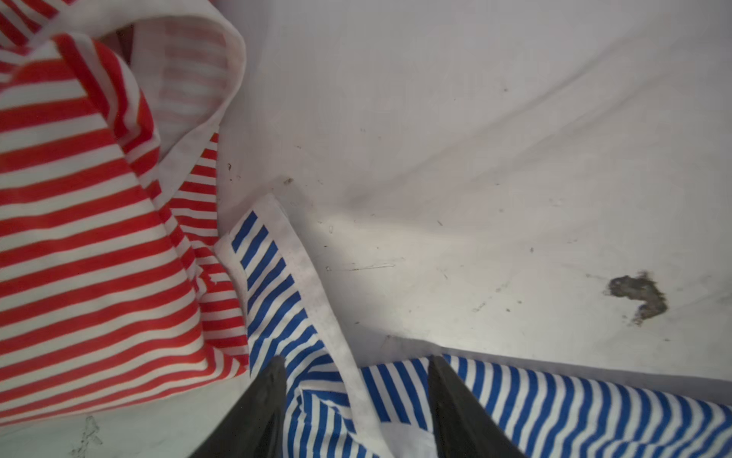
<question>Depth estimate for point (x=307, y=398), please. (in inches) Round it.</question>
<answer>6</answer>
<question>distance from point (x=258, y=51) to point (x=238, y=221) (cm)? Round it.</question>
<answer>8</answer>
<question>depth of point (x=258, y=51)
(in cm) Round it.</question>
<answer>14</answer>
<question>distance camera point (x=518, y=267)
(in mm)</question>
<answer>139</answer>
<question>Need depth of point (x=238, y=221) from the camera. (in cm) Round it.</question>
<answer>14</answer>
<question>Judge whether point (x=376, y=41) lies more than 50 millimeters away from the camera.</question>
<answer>Yes</answer>
